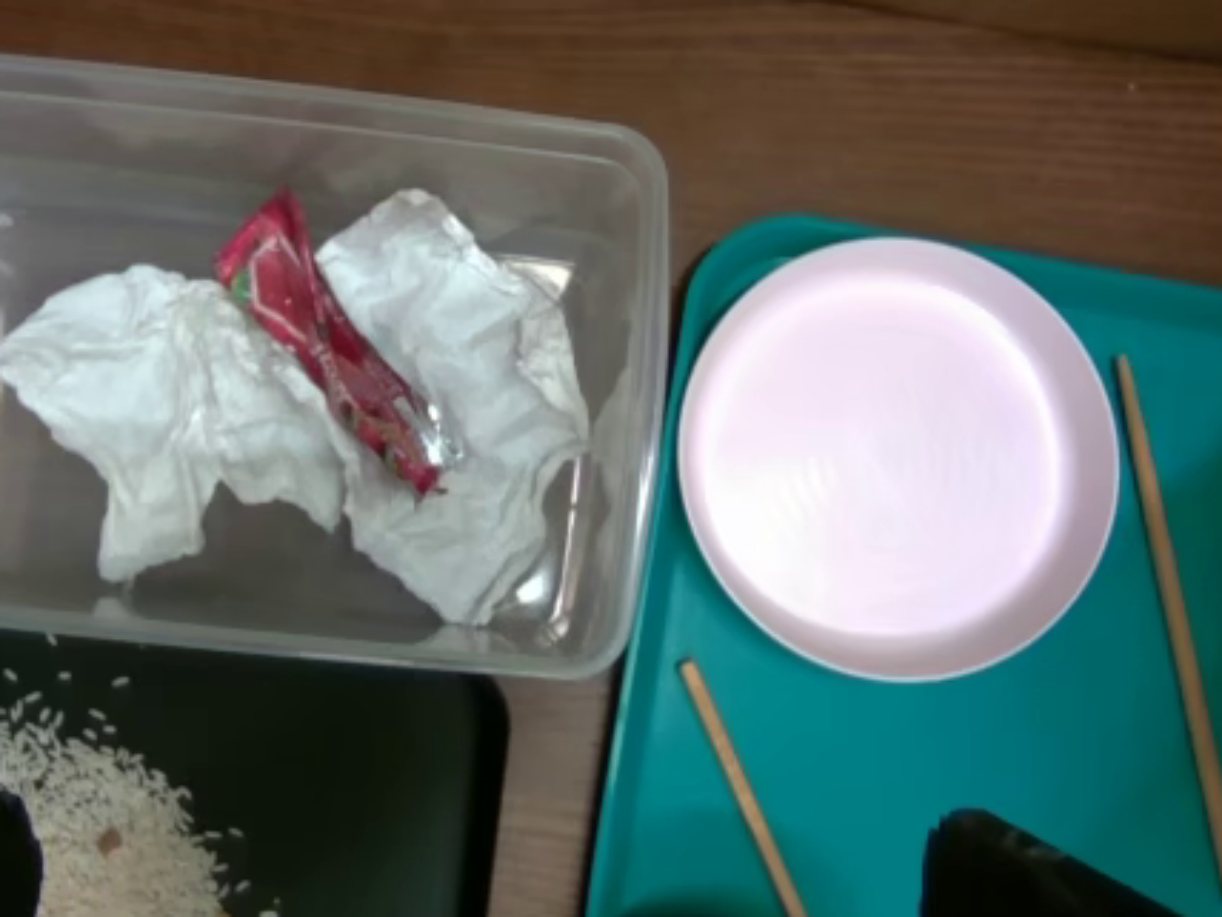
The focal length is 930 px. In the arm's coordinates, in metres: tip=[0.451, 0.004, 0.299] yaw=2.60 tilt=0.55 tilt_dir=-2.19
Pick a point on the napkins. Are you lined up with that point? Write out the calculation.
Napkins: at (187, 429)
Spot straight below the gripper: (450, 678)
Gap right in the picture ~ -0.108 m
Gap up in the picture ~ 0.095 m
Picture right, in the arm's axes = (cos(yaw), sin(yaw)) = (cos(2.60), sin(2.60)) = (-0.857, 0.516)
Picture up, in the arm's axes = (-sin(yaw), cos(yaw)) = (-0.516, -0.857)
Move = gap right * picture right + gap up * picture up = -0.108 * (-0.857, 0.516) + 0.095 * (-0.516, -0.857) = (0.044, -0.137) m
New position = tip + move = (0.451, 0.004) + (0.044, -0.137) = (0.495, -0.133) m
Distance to move = sqrt(0.044**2 + (-0.137)**2) = 0.144 m
Lined up (within 0.02 m)? 0.144 >= 0.02, so no
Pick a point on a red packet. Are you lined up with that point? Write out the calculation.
Red packet: at (332, 338)
Spot straight below the gripper: (450, 678)
Gap right in the picture ~ -0.047 m
Gap up in the picture ~ 0.129 m
Picture right, in the arm's axes = (cos(yaw), sin(yaw)) = (cos(2.60), sin(2.60)) = (-0.857, 0.516)
Picture up, in the arm's axes = (-sin(yaw), cos(yaw)) = (-0.516, -0.857)
Move = gap right * picture right + gap up * picture up = -0.047 * (-0.857, 0.516) + 0.129 * (-0.516, -0.857) = (-0.026, -0.135) m
New position = tip + move = (0.451, 0.004) + (-0.026, -0.135) = (0.425, -0.131) m
Distance to move = sqrt((-0.026)**2 + (-0.135)**2) = 0.137 m
Lined up (within 0.02 m)? 0.137 >= 0.02, so no
